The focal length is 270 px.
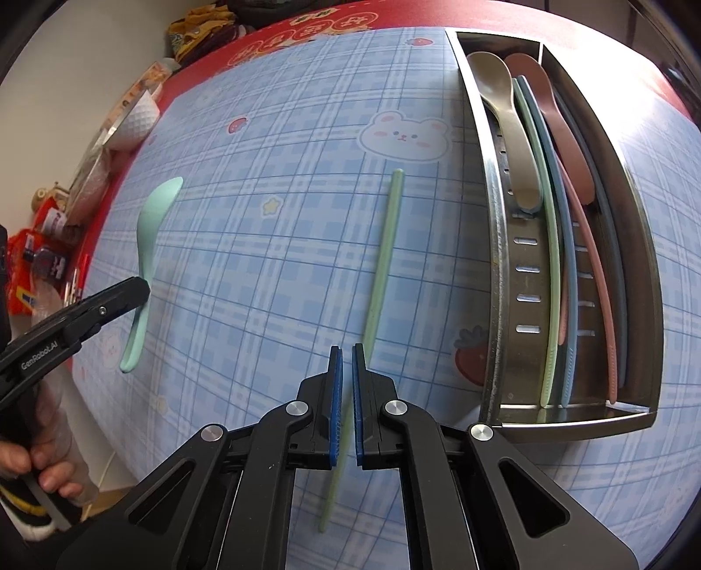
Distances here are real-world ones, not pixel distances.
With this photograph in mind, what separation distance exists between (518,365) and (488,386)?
46 mm

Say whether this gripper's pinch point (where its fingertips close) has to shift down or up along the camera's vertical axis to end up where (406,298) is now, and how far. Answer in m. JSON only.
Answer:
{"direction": "up", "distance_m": 0.033}

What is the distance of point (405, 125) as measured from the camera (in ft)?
0.545

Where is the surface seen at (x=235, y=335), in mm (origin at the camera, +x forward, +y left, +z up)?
(168, 73, -29)

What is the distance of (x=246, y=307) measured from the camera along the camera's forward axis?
0.170m

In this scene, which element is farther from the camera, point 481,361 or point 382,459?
point 481,361

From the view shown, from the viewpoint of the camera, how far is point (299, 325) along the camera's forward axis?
15.4 centimetres

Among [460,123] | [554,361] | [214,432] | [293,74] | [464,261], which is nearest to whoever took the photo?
[214,432]

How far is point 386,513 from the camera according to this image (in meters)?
0.111

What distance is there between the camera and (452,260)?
13.5cm

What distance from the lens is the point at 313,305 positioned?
0.505 ft

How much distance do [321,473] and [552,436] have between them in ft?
0.393

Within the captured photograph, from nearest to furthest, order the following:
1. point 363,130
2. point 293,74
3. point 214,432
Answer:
point 214,432
point 363,130
point 293,74

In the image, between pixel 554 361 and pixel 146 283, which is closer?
pixel 554 361

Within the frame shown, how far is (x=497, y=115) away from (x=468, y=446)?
6.69 inches

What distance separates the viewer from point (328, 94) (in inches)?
7.95

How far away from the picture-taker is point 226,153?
226 millimetres

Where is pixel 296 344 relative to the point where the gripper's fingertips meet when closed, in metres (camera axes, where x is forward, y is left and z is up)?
(0.023, 0.029, 0.006)

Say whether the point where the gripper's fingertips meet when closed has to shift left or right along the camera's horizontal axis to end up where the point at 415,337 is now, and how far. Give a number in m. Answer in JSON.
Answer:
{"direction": "right", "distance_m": 0.034}

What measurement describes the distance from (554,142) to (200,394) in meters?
0.298

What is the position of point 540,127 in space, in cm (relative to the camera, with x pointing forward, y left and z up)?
(11.4, -12.4, 10.4)

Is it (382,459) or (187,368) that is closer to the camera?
(382,459)

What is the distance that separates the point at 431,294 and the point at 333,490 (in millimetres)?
123

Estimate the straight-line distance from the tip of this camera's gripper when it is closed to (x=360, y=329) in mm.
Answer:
22

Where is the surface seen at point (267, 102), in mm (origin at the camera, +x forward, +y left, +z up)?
(230, 83, 202)

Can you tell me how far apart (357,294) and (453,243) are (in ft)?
0.196

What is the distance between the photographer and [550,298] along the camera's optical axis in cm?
11.1
